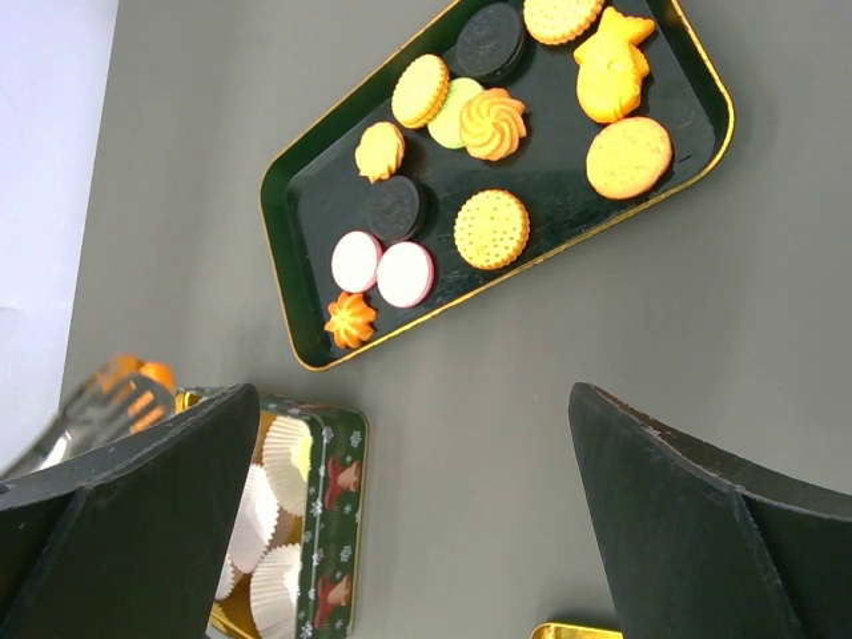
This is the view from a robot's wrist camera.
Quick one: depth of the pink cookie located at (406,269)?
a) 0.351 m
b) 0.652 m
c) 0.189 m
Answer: a) 0.351 m
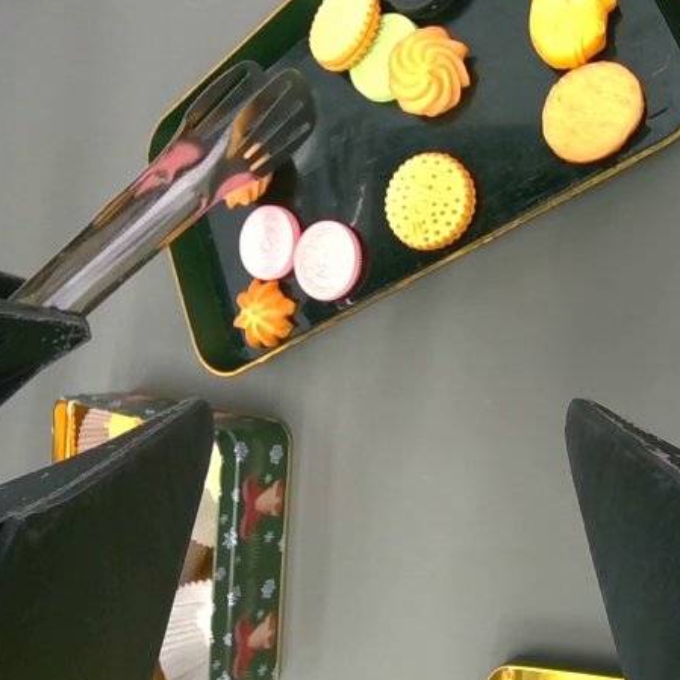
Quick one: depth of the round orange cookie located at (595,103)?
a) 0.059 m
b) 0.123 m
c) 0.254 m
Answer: c) 0.254 m
